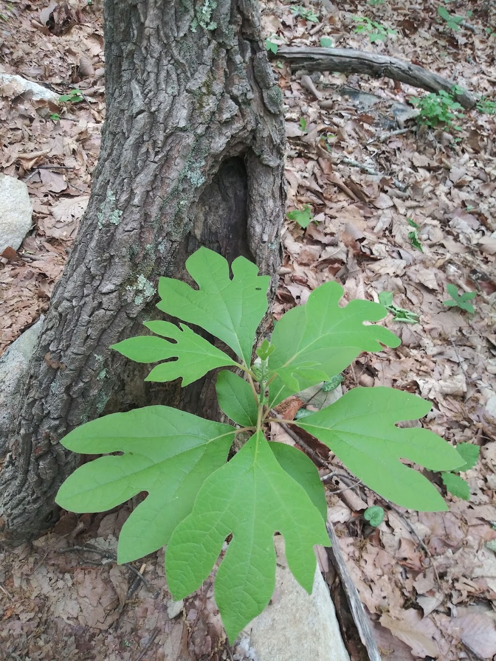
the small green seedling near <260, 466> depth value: 45 cm
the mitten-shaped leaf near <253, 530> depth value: 42 cm
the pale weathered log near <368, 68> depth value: 163 cm
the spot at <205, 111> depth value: 50 cm
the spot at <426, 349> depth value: 108 cm
